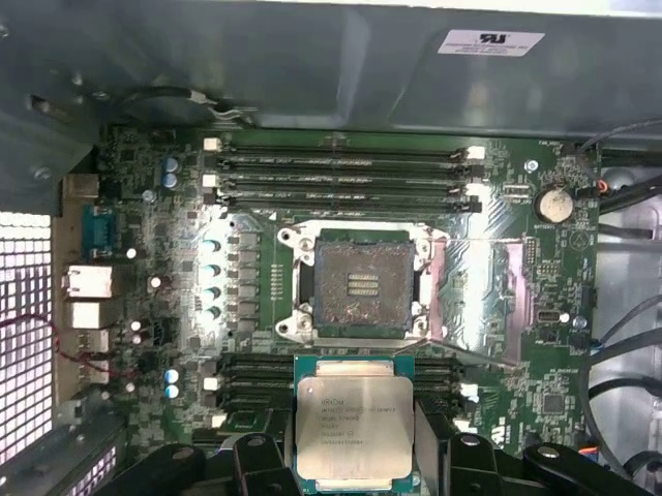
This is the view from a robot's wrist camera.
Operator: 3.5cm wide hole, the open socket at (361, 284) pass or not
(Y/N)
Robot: N
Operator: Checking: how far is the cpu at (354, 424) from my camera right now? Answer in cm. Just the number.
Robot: 14.4
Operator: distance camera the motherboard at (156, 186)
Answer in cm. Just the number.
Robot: 24.5
